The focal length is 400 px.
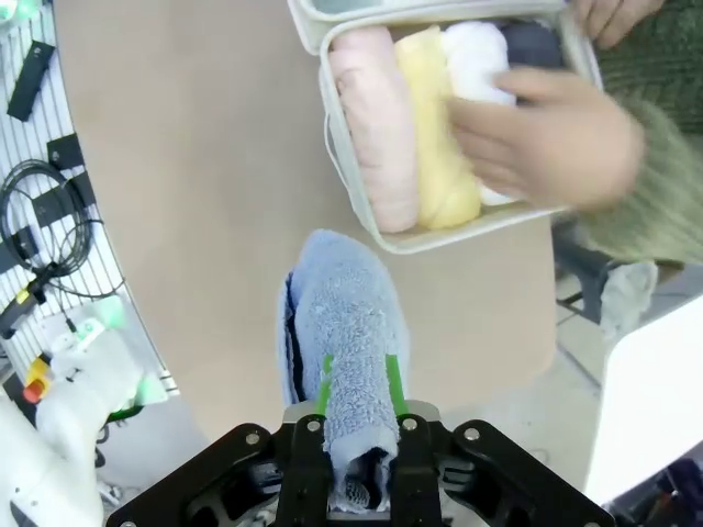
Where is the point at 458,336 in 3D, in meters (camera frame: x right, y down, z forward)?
(0.157, 0.094, 0.569)

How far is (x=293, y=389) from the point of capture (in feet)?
0.54

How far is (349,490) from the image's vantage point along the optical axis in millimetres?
93

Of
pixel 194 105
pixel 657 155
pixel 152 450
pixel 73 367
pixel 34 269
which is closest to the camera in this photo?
pixel 657 155

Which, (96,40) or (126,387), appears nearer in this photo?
(96,40)

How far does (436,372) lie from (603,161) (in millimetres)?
419

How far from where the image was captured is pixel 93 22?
0.37m

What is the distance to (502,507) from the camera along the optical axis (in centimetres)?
8.3

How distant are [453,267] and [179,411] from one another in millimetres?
1586

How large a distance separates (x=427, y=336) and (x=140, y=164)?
1.512 ft

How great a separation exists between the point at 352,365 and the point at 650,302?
1474 millimetres

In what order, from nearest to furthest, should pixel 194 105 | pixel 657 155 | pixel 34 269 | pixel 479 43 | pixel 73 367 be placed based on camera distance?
pixel 657 155 → pixel 479 43 → pixel 194 105 → pixel 73 367 → pixel 34 269

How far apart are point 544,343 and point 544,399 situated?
1.55 m

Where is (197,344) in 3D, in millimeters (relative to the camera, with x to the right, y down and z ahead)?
(-222, 103, 539)

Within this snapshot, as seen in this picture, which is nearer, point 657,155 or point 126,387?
point 657,155

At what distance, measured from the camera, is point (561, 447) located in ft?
6.68

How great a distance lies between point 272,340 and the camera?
0.55 metres

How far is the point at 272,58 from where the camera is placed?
1.390ft

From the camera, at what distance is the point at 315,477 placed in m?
0.08

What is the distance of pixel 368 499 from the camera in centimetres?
9.5

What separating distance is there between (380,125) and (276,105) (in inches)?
6.20

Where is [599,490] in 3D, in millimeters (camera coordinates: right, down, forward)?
(704, 620, 858)

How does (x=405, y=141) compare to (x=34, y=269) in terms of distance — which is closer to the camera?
(x=405, y=141)
